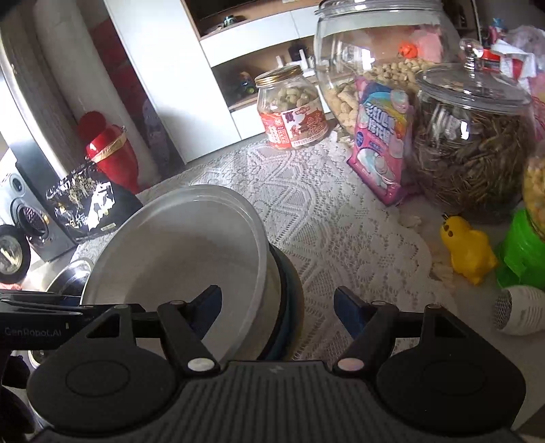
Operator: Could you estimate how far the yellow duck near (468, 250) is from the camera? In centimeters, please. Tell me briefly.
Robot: Close to 17.3 cm.
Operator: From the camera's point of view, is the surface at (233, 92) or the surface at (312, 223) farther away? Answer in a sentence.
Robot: My answer is the surface at (233, 92).
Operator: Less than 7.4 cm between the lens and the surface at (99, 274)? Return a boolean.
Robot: False
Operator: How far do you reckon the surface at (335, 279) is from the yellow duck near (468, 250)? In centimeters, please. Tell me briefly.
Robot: roughly 13.1 cm
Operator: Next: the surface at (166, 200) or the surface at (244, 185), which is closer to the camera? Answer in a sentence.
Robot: That's the surface at (166, 200).
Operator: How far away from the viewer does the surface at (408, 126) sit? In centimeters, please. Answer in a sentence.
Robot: Its depth is about 21.5 cm.
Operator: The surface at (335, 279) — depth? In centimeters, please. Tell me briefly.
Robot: 23.7 cm from the camera.
